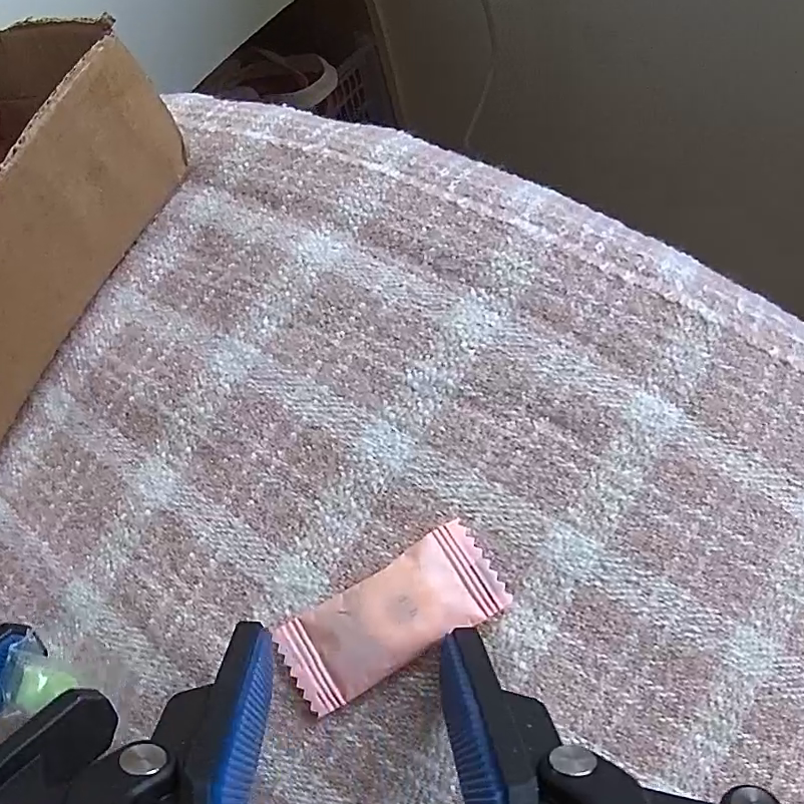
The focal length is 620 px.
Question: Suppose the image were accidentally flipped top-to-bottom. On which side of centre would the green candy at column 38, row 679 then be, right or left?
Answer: left

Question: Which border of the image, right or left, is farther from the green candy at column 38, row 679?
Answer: right

